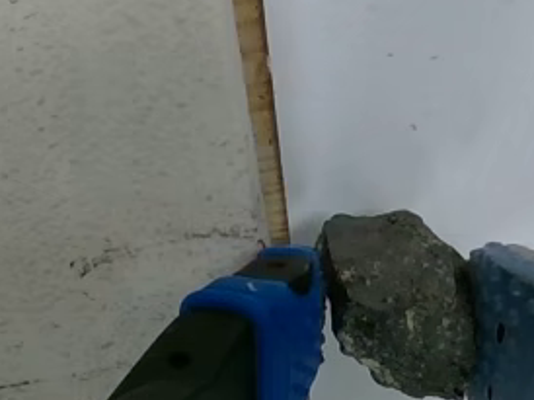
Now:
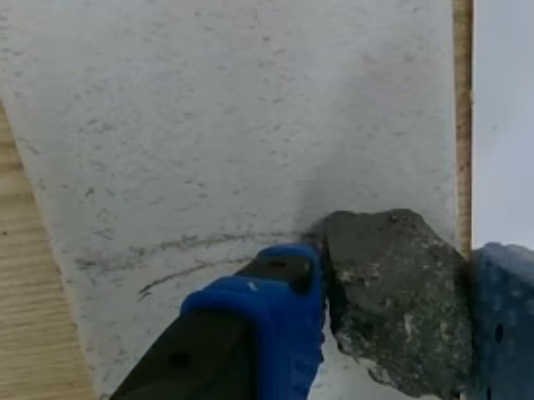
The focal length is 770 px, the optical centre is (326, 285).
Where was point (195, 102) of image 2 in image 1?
out of view
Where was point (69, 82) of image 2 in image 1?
out of view
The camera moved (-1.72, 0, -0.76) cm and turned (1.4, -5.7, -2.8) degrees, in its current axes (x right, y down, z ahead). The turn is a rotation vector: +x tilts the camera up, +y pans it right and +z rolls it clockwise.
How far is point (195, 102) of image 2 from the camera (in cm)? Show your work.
In image 1: out of view, so can't triangulate
Depth by eye ≈ 9.9 cm
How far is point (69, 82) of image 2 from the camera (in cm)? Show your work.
In image 1: out of view, so can't triangulate
Depth by eye ≈ 9.7 cm
